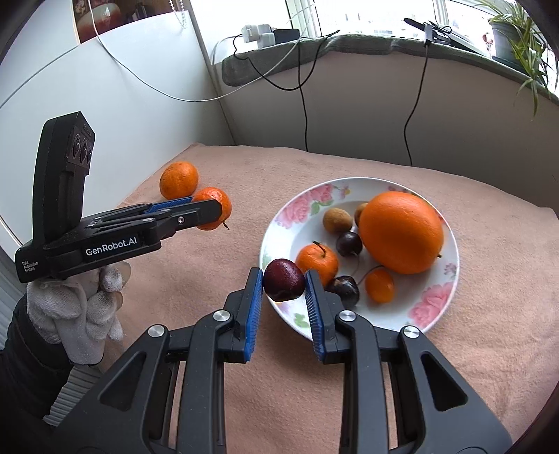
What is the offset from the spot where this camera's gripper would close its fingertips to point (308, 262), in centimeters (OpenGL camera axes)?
(2.0, 0.4, -3.6)

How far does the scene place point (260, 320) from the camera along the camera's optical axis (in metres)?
0.172

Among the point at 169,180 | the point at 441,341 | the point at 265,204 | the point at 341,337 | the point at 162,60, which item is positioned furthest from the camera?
the point at 162,60

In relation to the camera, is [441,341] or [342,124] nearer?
[441,341]

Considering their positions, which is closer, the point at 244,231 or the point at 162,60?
the point at 244,231

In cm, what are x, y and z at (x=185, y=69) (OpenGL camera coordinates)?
(-24.4, 38.6, -40.8)

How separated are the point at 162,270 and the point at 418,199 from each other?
28.4 cm

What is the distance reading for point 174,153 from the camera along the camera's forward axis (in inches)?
18.60

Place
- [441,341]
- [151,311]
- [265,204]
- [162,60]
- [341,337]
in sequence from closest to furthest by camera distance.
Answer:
[341,337] < [441,341] < [151,311] < [265,204] < [162,60]

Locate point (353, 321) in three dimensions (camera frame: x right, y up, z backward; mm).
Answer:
(28, -39, -73)

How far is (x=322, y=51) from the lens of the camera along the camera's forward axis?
0.312m

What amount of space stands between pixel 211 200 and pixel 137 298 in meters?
0.172

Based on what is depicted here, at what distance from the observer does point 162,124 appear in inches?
16.36

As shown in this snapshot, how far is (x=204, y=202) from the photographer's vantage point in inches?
6.42

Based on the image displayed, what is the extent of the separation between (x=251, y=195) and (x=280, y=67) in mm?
305

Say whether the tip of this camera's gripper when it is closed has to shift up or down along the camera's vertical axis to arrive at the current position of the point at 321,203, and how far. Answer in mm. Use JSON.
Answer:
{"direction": "up", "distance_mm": 55}

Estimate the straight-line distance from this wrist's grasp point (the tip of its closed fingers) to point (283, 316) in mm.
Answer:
34

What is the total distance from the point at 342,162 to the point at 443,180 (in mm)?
159

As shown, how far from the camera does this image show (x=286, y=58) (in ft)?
1.167

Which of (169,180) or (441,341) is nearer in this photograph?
(441,341)

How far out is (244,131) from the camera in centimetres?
57.9

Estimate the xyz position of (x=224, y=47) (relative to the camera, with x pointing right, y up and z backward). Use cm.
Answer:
(-16.2, 49.4, -45.0)

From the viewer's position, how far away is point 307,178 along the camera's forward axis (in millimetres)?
300

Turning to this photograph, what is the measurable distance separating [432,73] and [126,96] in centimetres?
59.9

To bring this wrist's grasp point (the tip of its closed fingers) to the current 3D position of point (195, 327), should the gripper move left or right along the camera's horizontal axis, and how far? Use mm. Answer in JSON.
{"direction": "left", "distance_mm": 33}

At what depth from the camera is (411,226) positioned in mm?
133

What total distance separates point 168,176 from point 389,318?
35.0 cm
